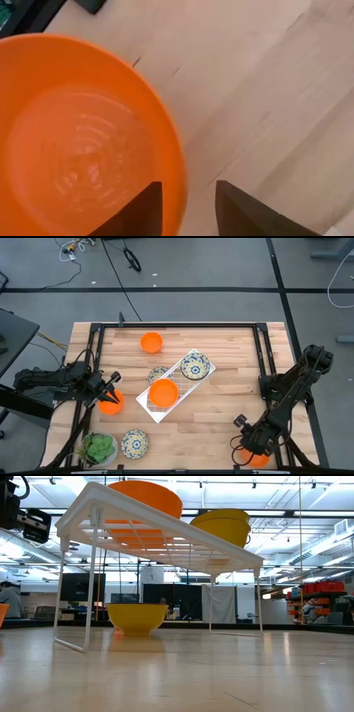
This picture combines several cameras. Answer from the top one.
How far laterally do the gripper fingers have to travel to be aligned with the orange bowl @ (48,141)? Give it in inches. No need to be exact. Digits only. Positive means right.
-3

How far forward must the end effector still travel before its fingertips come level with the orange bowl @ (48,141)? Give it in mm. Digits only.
41

